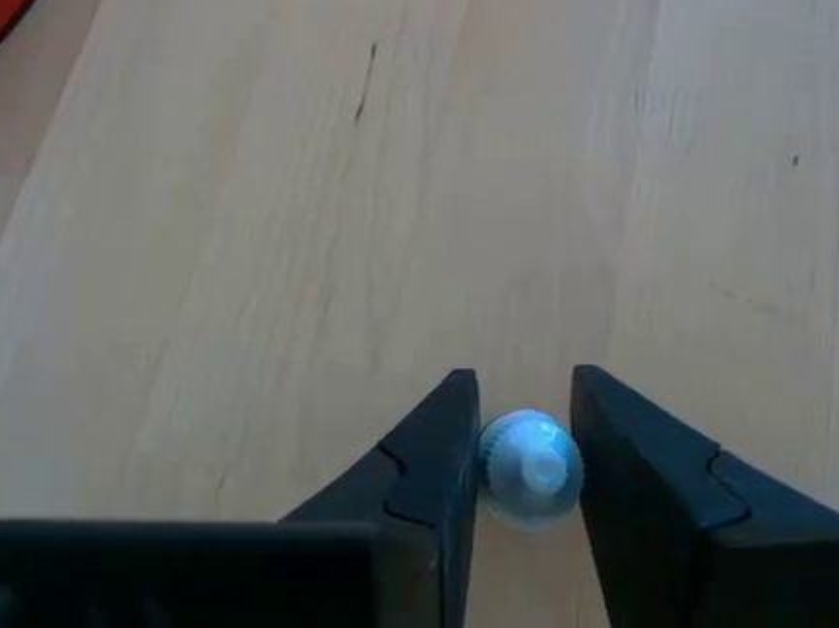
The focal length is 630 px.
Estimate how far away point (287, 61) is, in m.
0.147
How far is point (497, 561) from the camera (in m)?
0.112
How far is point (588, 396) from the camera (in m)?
0.092
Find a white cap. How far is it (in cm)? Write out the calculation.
Location: (529, 468)
Edge pixels: (531, 409), (531, 526)
Span in the image = 526 - 409 = 117 px
Real span ≈ 1.6 cm
Distance = focal length · real span / span in the image = 630 · 1.6 / 117 = 8.6 cm
